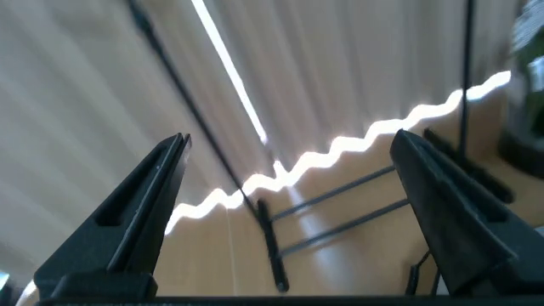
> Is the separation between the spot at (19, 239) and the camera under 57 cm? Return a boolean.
False
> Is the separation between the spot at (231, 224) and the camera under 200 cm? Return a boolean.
True
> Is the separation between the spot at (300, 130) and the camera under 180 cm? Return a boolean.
True
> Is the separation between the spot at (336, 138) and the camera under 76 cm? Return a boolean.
False
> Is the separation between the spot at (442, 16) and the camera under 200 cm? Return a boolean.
True
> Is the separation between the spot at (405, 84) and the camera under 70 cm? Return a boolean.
False
